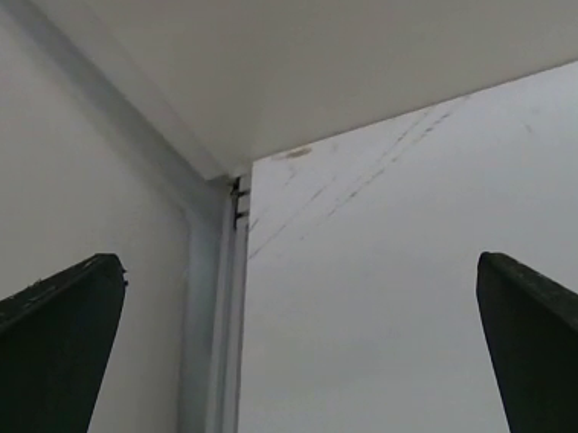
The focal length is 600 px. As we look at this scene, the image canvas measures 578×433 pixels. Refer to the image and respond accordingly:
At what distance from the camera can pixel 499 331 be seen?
0.427 feet

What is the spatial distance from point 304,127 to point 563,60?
10.54 inches

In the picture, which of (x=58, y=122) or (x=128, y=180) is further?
(x=128, y=180)

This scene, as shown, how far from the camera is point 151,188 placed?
0.68m

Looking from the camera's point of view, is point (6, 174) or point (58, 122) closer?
point (6, 174)

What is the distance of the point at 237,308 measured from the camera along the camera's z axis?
23.85 inches

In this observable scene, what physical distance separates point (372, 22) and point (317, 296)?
9.99 inches

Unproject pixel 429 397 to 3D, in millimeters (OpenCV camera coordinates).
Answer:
(108, 138, 455)

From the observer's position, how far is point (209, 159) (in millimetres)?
694

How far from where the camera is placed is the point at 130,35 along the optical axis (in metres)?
0.55

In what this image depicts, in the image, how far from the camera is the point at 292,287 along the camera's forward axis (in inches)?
22.34

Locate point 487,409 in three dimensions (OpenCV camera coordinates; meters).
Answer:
(0.145, 0.140, 0.430)

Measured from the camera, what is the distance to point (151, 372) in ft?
1.96

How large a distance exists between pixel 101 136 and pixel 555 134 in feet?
1.44

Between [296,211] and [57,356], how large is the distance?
501 millimetres

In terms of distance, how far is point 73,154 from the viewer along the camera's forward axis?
1.845 feet

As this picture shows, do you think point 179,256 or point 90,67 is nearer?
point 90,67
